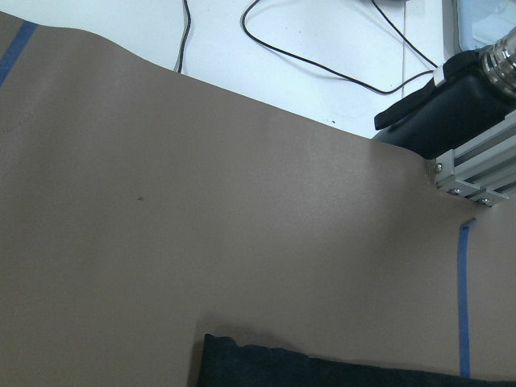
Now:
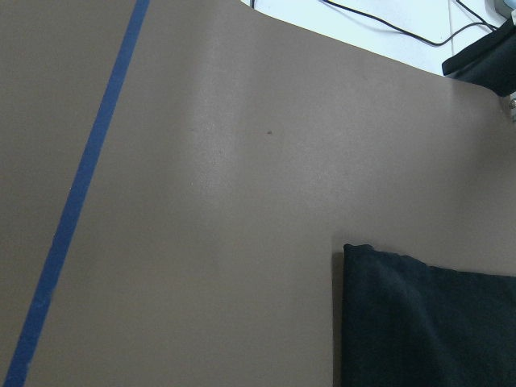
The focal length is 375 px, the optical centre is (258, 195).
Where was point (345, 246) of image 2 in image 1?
[206, 336]
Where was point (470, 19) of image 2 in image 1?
[425, 67]
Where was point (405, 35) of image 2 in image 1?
[351, 82]
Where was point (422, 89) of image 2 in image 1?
[333, 151]
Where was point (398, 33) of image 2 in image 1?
[343, 80]
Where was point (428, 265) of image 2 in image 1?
[311, 358]
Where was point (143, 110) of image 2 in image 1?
out of view
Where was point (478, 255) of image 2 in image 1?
[376, 344]
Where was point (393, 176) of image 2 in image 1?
[284, 251]
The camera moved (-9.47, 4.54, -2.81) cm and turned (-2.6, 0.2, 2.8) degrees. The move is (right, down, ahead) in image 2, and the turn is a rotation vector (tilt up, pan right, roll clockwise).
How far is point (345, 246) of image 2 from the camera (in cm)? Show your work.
Same point in image 1: (206, 336)
Lens distortion: small
With the camera's turn undone = (206, 336) rotated by (2.6, -0.2, -2.8) degrees = (212, 319)
Parallax in x = 212 − 345 = -133 px
Pixels from centre = 212 − 258 = -46 px
Depth = (focal length × move right − pixels from centre × move ahead) / parallax = (375 × (-9.47) − (-46) × (-2.81)) / (-133) = (-3551.25 − 129.26) / (-133) = -3680.51 / (-133) = 27.7 cm
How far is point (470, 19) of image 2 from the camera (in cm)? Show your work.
Same point in image 1: (425, 67)
Lens distortion: small
With the camera's turn undone = (425, 67) rotated by (2.6, -0.2, -2.8) degrees = (419, 40)
Parallax in x = 419 − 470 = -51 px
Pixels from centre = 419 − 258 = 161 px
Depth = (focal length × move right − pixels from centre × move ahead) / parallax = (375 × (-9.47) − 161 × (-2.81)) / (-51) = (-3551.25 − (-452.41)) / (-51) = -3098.84 / (-51) = 60.8 cm
